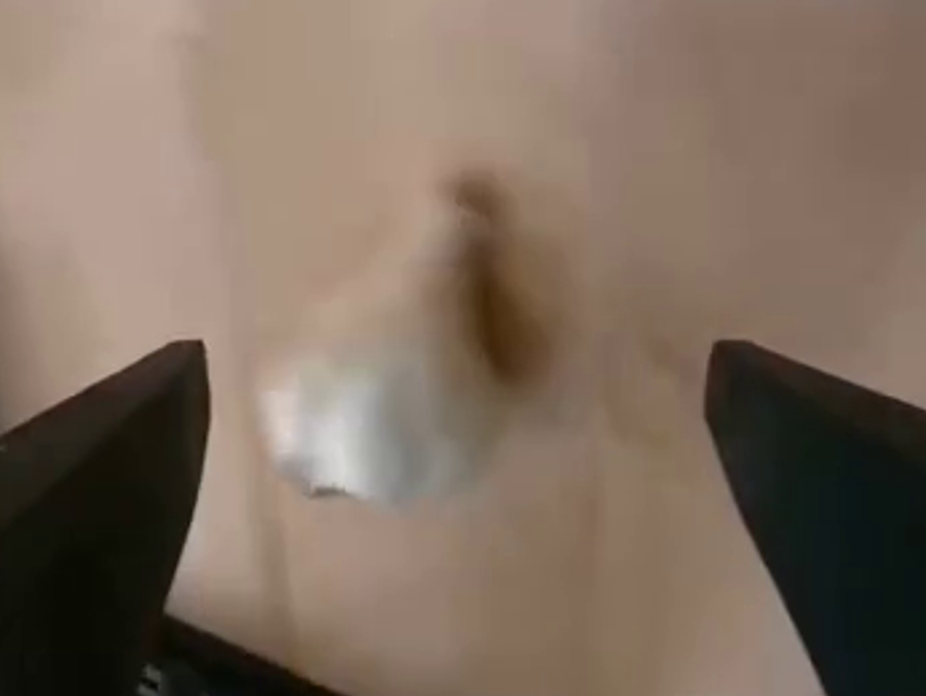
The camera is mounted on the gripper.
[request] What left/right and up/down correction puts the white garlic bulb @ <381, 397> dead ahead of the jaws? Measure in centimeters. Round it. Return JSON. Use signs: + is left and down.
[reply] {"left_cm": 1, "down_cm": 3}
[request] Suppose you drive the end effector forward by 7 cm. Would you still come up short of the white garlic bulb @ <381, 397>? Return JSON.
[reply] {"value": false}
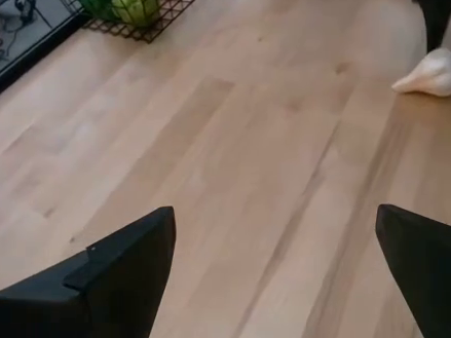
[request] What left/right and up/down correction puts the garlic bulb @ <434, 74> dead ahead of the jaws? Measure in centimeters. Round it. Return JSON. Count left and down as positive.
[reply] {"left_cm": -18, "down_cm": -3}
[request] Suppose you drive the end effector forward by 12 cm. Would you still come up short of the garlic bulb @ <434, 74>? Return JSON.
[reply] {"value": true}
